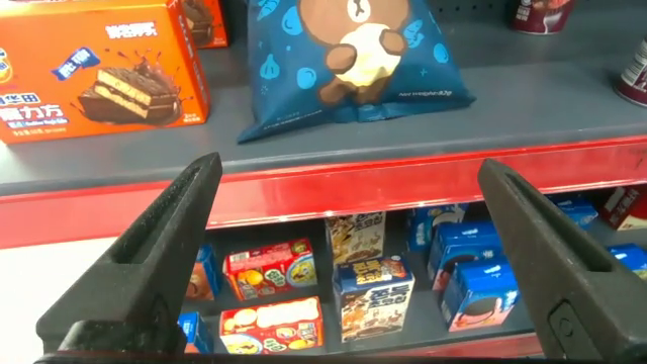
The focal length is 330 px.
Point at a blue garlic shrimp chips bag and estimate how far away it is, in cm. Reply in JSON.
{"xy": [351, 64], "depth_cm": 24.3}
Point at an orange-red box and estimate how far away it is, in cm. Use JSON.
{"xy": [279, 328], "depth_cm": 49.7}
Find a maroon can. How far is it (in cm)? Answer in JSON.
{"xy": [632, 84], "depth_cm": 30.0}
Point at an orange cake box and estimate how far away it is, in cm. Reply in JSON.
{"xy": [102, 75], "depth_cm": 25.6}
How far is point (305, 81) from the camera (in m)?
0.244
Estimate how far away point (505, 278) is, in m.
0.498
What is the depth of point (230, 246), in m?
0.635
